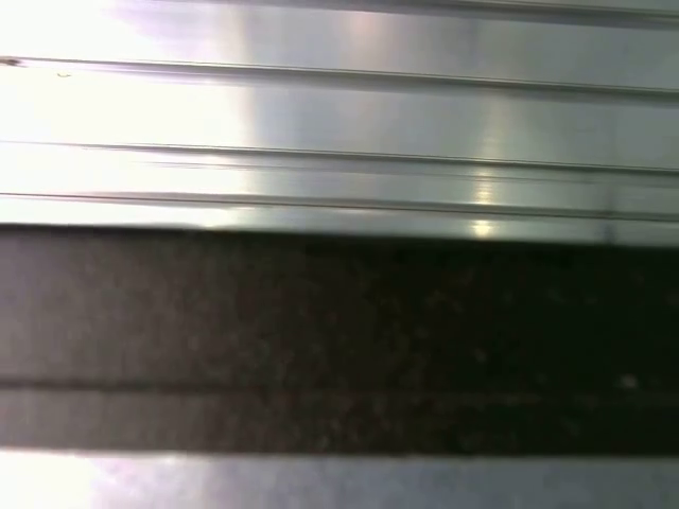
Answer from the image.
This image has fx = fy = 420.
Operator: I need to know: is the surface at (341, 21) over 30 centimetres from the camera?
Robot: no
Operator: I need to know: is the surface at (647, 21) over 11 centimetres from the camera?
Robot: yes
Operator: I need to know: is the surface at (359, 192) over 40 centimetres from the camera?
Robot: no
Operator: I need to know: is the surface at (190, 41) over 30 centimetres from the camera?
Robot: no
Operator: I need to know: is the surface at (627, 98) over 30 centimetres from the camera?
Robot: no
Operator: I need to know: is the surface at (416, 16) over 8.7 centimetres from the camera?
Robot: yes
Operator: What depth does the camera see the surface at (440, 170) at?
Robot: 20.8 centimetres
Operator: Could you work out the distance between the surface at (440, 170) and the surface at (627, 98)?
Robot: 9.9 centimetres
